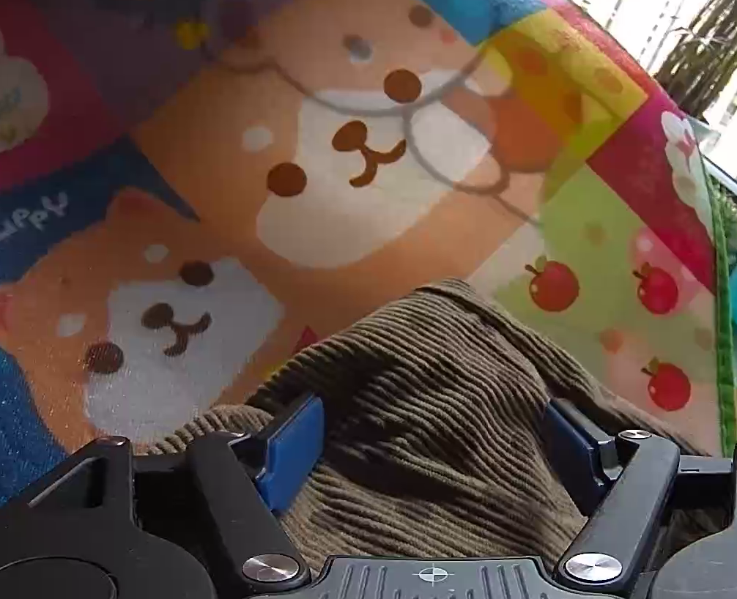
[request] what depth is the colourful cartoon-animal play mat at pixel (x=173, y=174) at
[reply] 28.4 centimeters
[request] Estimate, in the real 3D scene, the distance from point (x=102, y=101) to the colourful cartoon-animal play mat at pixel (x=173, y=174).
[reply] 7.8 centimeters
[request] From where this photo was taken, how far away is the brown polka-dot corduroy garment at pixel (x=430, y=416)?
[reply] 15.1 centimeters
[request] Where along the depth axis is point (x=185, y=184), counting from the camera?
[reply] 28.2 centimeters
